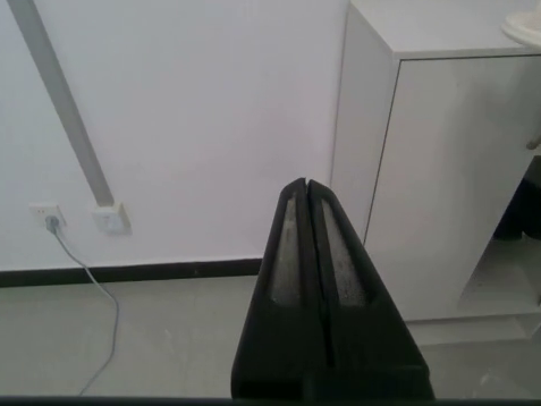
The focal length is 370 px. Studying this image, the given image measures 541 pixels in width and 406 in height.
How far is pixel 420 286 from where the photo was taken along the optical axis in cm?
72.1

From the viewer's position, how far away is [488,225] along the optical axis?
2.021 feet

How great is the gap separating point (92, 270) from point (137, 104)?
532 millimetres

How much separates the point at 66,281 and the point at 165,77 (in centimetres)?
69.3

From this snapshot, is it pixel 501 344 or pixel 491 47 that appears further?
pixel 501 344

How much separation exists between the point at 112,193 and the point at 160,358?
412 millimetres

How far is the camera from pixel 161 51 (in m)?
0.653

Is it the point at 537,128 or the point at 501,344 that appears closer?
the point at 537,128

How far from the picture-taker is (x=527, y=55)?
0.417m

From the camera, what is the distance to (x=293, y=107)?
2.399 feet

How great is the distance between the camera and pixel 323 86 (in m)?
0.705

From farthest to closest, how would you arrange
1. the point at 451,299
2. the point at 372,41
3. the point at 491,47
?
the point at 451,299 → the point at 372,41 → the point at 491,47

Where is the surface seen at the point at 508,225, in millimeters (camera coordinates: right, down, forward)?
(475, 44, 730)

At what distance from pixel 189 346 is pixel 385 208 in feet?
2.045

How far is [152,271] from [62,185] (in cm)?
33.2

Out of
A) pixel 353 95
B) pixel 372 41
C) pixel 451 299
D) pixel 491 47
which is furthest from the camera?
pixel 451 299

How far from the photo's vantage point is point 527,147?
0.509m

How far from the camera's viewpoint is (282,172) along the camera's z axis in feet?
2.745

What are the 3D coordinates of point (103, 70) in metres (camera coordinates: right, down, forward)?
(-0.297, -0.236, 0.671)

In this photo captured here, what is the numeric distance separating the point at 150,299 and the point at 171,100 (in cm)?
56.5

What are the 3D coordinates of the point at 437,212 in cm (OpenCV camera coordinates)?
(26.2, 1.5, 57.9)

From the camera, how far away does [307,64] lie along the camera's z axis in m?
0.676

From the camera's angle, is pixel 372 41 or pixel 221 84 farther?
pixel 221 84
